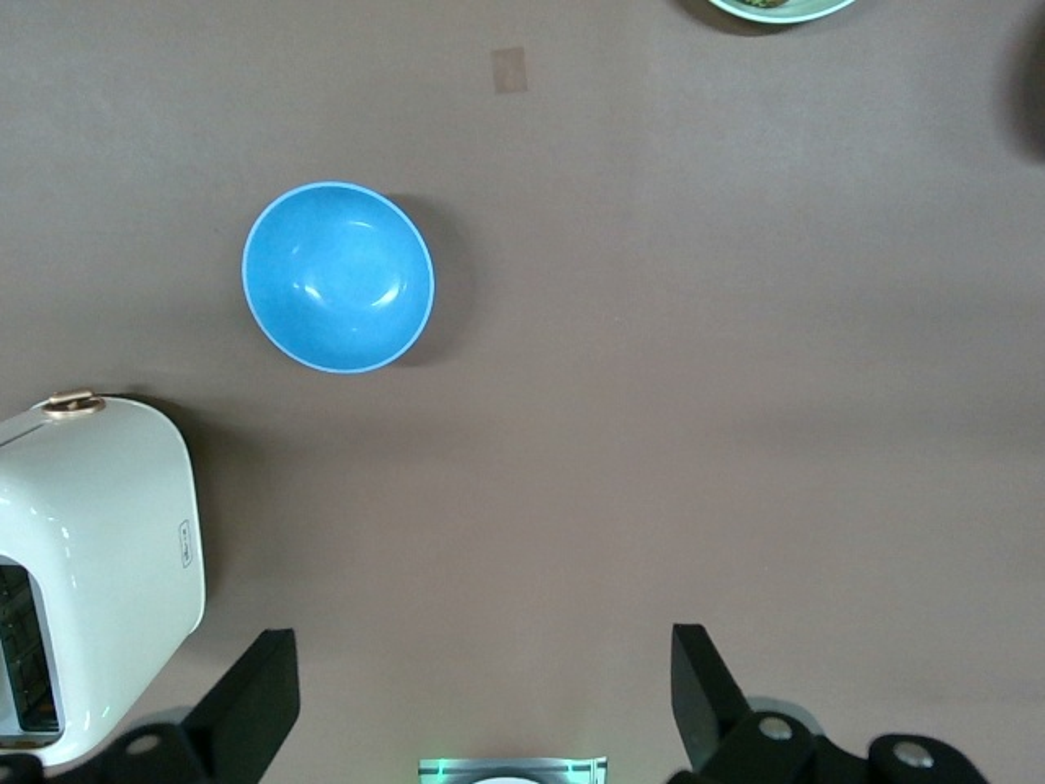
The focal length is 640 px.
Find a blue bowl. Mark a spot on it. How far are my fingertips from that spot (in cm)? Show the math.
Where the fingertips would meet: at (487, 638), depth ≈ 16.4 cm
Blue bowl: at (338, 278), depth ≈ 48.6 cm
Forward = object depth − fingertip depth = 48.6 − 16.4 = 32.2 cm
Right of the fingertips ≈ -13.5 cm
Down from the fingertips ≈ -15.5 cm
Distance = √(forward² + right² + down²) = √(32.2² + (-13.5)² + (-15.5)²) = 38.2 cm
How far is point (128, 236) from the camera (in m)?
0.489
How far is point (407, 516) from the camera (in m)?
0.566
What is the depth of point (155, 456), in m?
0.484
